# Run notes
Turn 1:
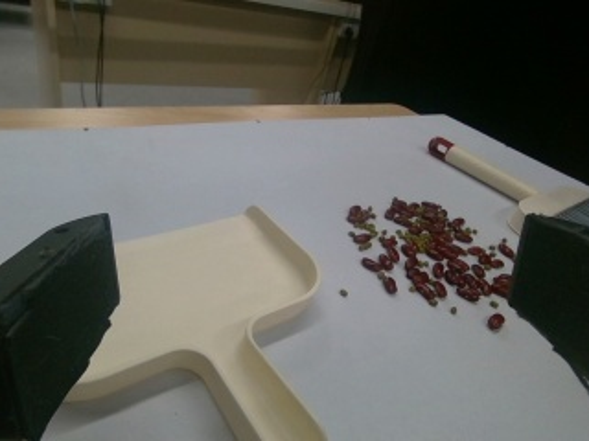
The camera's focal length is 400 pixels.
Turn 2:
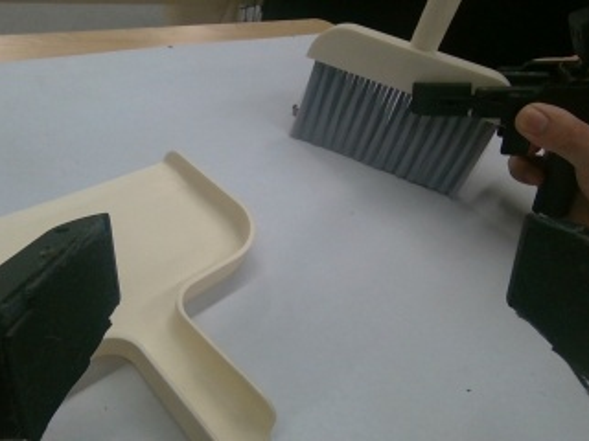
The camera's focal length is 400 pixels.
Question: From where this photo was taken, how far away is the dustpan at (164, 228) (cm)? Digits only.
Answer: 23.0

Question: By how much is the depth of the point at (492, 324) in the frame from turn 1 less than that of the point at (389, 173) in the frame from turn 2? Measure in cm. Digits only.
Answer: 7.0

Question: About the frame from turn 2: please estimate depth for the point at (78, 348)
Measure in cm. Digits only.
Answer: 7.1

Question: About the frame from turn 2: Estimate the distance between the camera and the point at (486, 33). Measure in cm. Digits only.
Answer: 99.2

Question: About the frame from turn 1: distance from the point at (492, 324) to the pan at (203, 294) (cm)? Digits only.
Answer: 19.4

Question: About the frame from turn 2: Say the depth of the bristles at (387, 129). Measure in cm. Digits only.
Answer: 32.7

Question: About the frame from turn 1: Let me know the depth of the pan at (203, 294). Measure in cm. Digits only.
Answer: 23.4

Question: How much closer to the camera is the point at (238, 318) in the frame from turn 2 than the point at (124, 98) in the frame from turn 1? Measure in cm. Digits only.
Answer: 127.2

